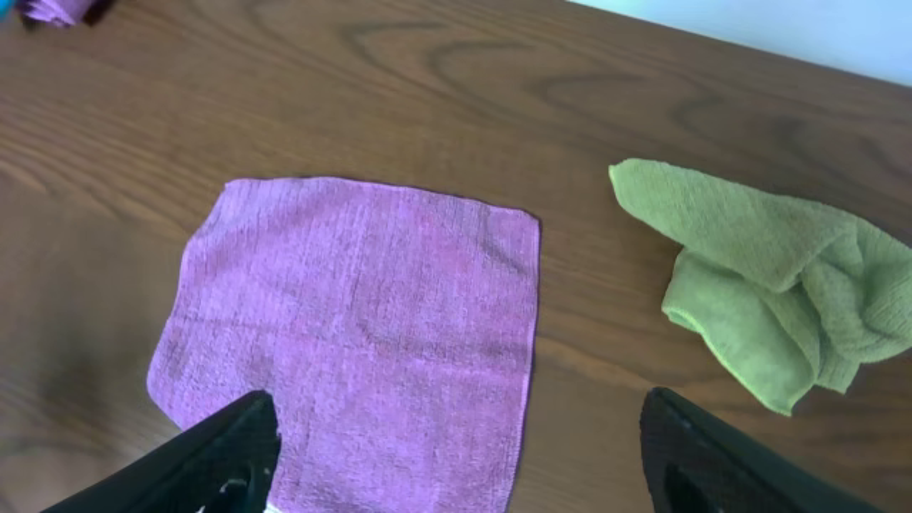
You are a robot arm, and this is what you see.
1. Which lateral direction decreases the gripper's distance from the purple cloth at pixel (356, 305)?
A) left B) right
A)
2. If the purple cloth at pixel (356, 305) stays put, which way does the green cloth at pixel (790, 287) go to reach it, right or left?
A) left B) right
A)
